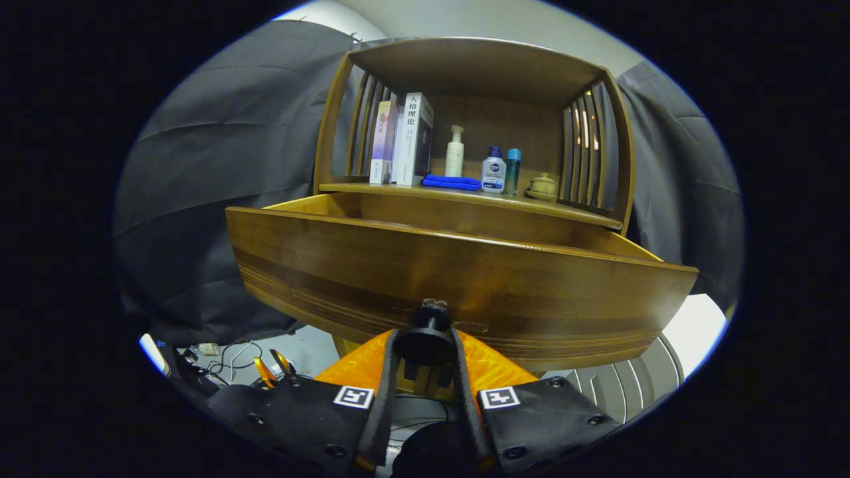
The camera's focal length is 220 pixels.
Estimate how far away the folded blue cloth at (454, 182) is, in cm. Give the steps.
True size ≈ 13.3 cm
Edge pixels: (422, 180), (481, 185)
Apparent size = √((481 - 422)² + (185 - 180)²) = 59 px
Depth = focal length · true size / apparent size = 220 · 13.3 / 59 = 49.6 cm
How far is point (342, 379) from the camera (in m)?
0.07
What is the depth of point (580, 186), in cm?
40.2
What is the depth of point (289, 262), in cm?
16.8
